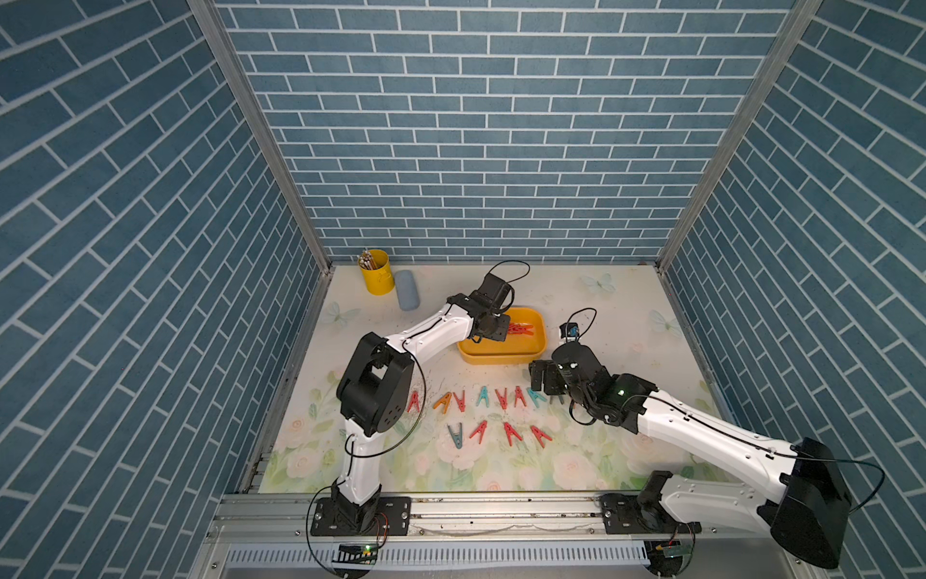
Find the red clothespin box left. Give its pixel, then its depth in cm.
(481, 427), 86.6 cm
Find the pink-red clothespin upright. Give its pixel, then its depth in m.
(518, 394), 0.917 m
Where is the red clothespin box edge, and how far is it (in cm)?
(538, 434), 85.9 cm
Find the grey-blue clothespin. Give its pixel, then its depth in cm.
(457, 437), 84.9 cm
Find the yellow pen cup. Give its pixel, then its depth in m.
(379, 281), 1.081 m
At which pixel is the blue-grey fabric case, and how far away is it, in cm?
(406, 289), 112.9 cm
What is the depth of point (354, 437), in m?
0.557
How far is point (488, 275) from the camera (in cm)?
76.4
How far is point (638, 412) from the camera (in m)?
0.537
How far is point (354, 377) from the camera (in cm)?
53.8
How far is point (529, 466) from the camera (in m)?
0.822
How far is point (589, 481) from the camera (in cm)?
80.5
